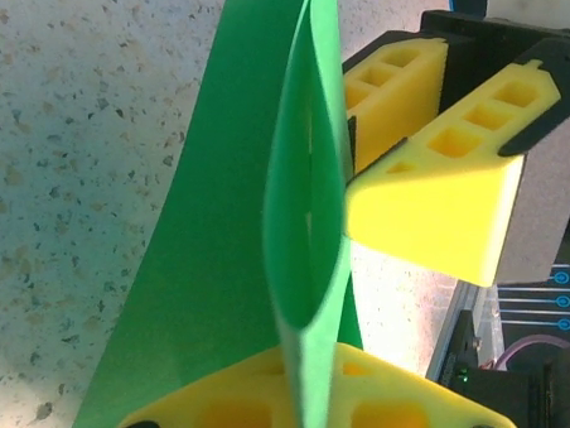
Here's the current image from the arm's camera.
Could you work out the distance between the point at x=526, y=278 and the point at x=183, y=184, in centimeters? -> 9.4 cm
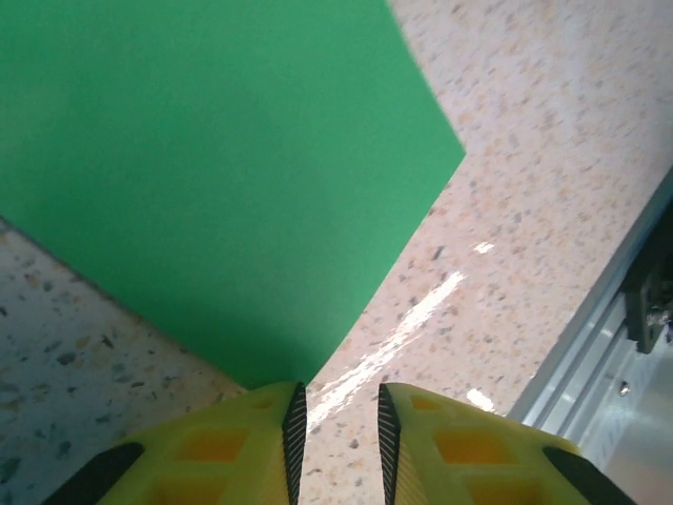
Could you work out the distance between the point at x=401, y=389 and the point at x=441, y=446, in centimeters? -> 1.6 cm
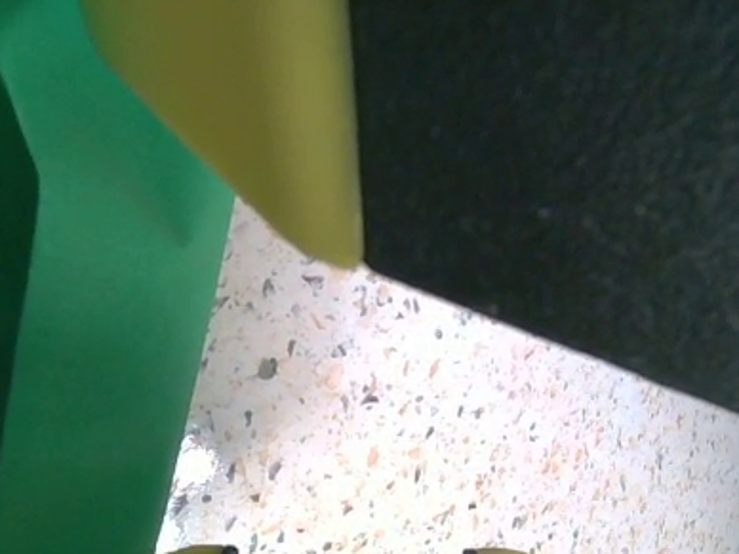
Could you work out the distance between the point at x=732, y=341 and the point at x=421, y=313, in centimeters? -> 9.7 cm
